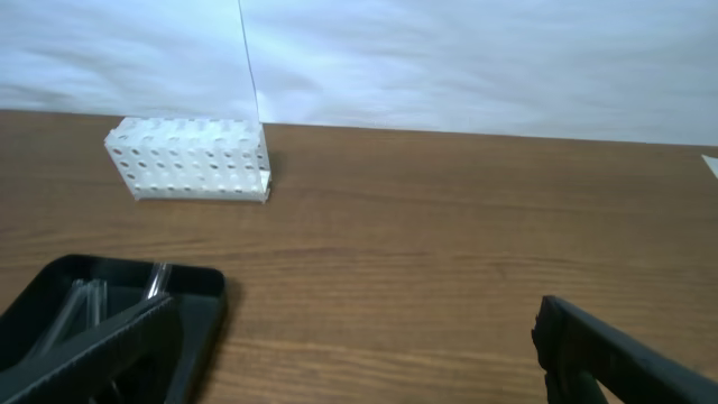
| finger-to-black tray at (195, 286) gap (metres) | 0.332 |
